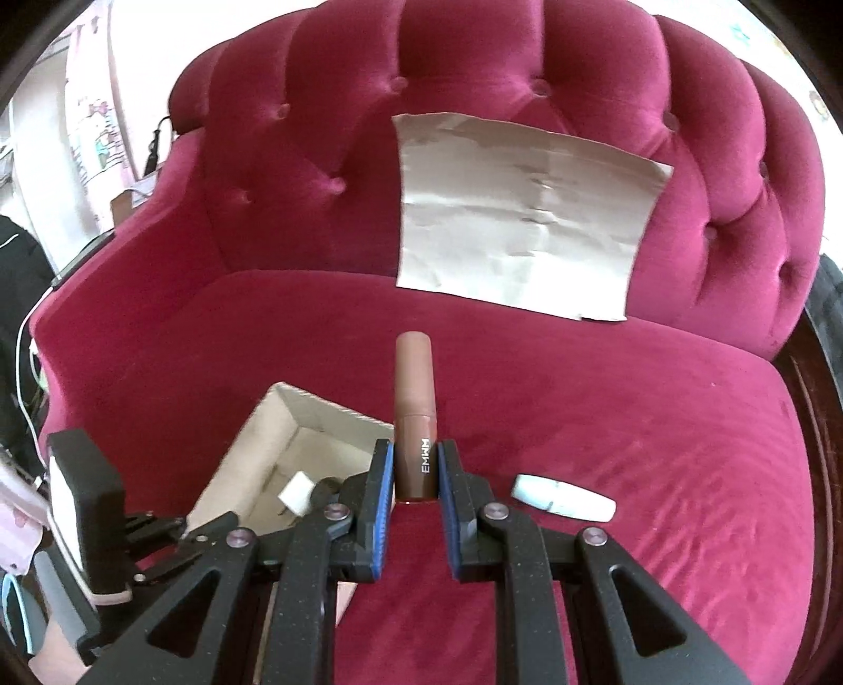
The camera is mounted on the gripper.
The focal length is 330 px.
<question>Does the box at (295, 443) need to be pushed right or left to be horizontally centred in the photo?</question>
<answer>right</answer>
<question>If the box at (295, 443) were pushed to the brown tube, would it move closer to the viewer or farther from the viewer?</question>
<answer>closer</answer>
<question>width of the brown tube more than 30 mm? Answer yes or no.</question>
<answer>no</answer>
